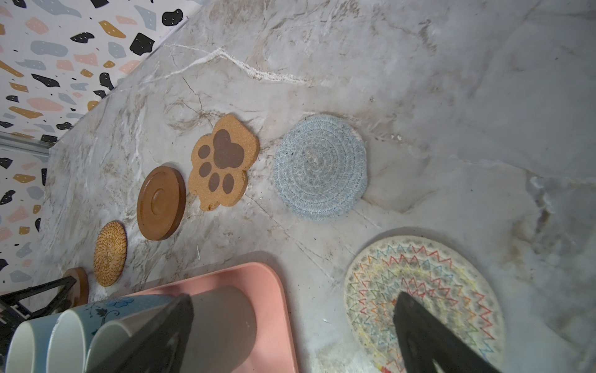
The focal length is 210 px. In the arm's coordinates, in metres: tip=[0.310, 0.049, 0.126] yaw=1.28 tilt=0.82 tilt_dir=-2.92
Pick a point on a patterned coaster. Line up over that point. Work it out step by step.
Patterned coaster: at (319, 167)
Spot straight below the gripper: (350, 272)
Gap right in the picture ≈ -0.027 m
Gap up in the picture ≈ 0.095 m
Picture right, in the arm's axes = (cos(yaw), sin(yaw)) = (cos(1.28), sin(1.28)) = (0.287, 0.958)
Picture up, in the arm's axes = (-sin(yaw), cos(yaw)) = (-0.958, 0.287)
Move = gap right · picture right + gap up · picture up = -0.027 · (0.287, 0.958) + 0.095 · (-0.958, 0.287) = (-0.099, 0.001) m
Goal = tip + move = (0.310, 0.049) + (-0.099, 0.001) = (0.211, 0.050) m
Length of the move = √((-0.099)² + 0.001²) = 0.099 m
Lined up already (within 0.02 m)? 0.099 ≥ 0.02, so no
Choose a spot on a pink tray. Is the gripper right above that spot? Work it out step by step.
Pink tray: at (272, 356)
Spot straight below the gripper: (350, 272)
Gap right in the picture ≈ -0.084 m
Gap up in the picture ≈ -0.082 m
Picture right, in the arm's axes = (cos(yaw), sin(yaw)) = (cos(1.28), sin(1.28)) = (0.287, 0.958)
Picture up, in the arm's axes = (-sin(yaw), cos(yaw)) = (-0.958, 0.287)
Move = gap right · picture right + gap up · picture up = -0.084 · (0.287, 0.958) + (-0.082) · (-0.958, 0.287) = (0.054, -0.104) m
Goal = tip + move = (0.310, 0.049) + (0.054, -0.104) = (0.364, -0.055) m
Length of the move = √(0.054² + (-0.104)²) = 0.117 m
Lined up (within 0.02 m)? 0.117 ≥ 0.02, so no
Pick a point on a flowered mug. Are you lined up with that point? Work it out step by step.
Flowered mug: at (79, 323)
Spot straight below the gripper: (350, 272)
Gap right in the picture ≈ -0.221 m
Gap up in the picture ≈ -0.044 m
Picture right, in the arm's axes = (cos(yaw), sin(yaw)) = (cos(1.28), sin(1.28)) = (0.287, 0.958)
Picture up, in the arm's axes = (-sin(yaw), cos(yaw)) = (-0.958, 0.287)
Move = gap right · picture right + gap up · picture up = -0.221 · (0.287, 0.958) + (-0.044) · (-0.958, 0.287) = (-0.021, -0.224) m
Goal = tip + move = (0.310, 0.049) + (-0.021, -0.224) = (0.289, -0.175) m
Length of the move = √((-0.021)² + (-0.224)²) = 0.225 m
Lined up (within 0.02 m)? 0.225 ≥ 0.02, so no
